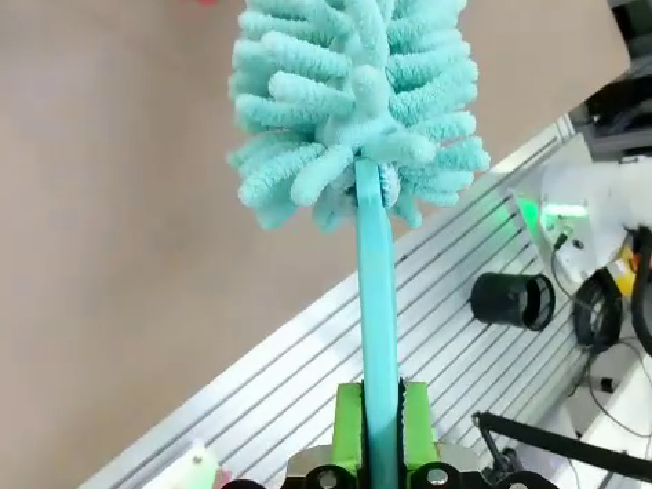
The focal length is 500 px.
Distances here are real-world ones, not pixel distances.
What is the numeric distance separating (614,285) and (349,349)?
596 mm

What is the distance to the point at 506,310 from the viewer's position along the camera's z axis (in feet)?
2.267

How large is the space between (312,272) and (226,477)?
28.5 centimetres

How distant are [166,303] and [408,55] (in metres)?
0.315

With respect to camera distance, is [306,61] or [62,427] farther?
[62,427]

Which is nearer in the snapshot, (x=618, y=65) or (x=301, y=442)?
(x=301, y=442)

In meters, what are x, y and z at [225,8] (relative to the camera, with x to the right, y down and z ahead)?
(-0.094, -0.214, 0.416)

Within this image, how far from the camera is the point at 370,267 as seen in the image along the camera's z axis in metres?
0.139

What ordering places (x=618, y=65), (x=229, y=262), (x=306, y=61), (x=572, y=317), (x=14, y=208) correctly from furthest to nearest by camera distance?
1. (x=572, y=317)
2. (x=618, y=65)
3. (x=229, y=262)
4. (x=14, y=208)
5. (x=306, y=61)

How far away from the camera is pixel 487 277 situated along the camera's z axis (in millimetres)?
726

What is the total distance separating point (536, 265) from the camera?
799mm

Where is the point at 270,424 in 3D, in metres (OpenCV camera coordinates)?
(-0.070, 0.219, 0.581)

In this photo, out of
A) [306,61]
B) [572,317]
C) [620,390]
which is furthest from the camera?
[572,317]

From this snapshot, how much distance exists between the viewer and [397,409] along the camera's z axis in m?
0.132

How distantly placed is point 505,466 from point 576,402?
0.954 feet

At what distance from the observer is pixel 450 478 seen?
0.099 meters

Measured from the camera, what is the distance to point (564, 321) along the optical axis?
0.849 meters

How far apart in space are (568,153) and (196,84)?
0.706 m

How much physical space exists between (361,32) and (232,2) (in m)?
0.346

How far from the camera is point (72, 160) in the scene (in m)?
0.359

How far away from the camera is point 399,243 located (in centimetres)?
67.1

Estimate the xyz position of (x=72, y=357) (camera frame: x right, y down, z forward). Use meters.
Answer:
(-0.203, 0.086, 0.356)

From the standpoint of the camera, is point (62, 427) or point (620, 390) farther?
point (620, 390)
